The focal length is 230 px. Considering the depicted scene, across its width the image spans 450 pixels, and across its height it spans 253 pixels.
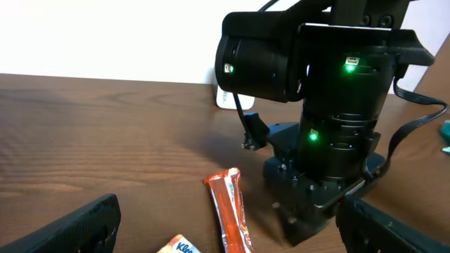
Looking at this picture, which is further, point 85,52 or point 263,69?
point 85,52

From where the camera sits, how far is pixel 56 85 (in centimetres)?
47.6

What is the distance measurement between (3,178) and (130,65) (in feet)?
1.134

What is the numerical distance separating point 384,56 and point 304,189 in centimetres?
11.3

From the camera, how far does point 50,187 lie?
0.897 ft

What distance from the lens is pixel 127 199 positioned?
281mm

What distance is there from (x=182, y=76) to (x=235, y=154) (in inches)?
11.70

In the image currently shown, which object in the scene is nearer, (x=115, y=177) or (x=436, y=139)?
(x=115, y=177)

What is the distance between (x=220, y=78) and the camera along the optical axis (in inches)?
7.59

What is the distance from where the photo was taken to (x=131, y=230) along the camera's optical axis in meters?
0.249

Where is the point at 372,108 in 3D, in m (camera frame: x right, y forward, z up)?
(0.103, 0.159, 0.013)

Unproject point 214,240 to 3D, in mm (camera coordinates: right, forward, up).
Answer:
(-13, 258, -129)

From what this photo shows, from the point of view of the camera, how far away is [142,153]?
354 mm

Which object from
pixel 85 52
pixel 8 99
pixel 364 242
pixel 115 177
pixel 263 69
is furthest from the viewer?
pixel 85 52

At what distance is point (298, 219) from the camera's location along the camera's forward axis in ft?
0.666

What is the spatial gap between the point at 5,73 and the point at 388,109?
1.017 metres

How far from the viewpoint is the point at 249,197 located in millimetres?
321

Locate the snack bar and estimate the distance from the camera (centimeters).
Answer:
(231, 206), 27.8 centimeters
